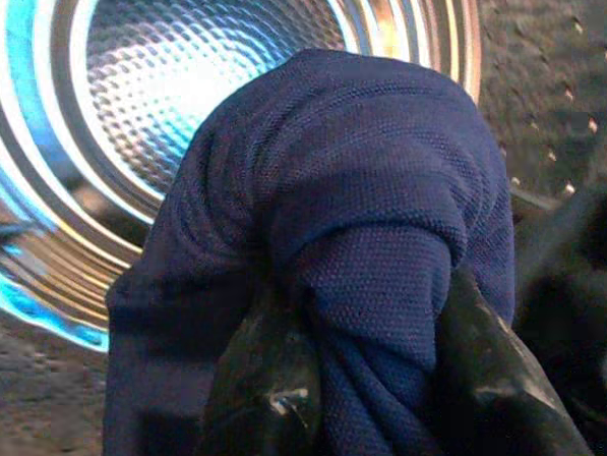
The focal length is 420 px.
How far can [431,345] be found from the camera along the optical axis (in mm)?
59

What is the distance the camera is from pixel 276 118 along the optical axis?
0.269 ft

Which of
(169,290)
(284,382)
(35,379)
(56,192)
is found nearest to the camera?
(284,382)

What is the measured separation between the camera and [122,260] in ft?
1.478

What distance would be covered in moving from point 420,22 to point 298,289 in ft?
1.772

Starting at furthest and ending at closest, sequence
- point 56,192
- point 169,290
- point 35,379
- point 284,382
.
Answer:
point 56,192
point 35,379
point 169,290
point 284,382

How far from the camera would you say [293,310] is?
0.209ft

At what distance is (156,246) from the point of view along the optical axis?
0.116 meters

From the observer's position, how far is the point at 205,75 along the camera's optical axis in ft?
1.567

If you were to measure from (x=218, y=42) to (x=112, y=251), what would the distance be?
10.30 inches

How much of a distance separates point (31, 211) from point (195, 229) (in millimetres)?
394

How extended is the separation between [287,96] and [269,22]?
46.1cm

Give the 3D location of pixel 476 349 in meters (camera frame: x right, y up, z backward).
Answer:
(0.025, -0.017, -0.058)

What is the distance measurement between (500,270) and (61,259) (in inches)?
16.29

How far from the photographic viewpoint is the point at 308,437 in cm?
5.6

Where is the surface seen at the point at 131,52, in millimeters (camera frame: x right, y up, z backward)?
(-185, 189, -447)

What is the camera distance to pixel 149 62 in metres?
0.454

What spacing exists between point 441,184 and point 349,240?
1.9cm

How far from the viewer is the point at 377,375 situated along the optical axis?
0.059m

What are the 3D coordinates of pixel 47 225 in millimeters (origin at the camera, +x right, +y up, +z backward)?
(-254, 3, -417)

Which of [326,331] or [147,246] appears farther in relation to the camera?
[147,246]

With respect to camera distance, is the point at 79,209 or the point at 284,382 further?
the point at 79,209

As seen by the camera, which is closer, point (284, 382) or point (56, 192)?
point (284, 382)
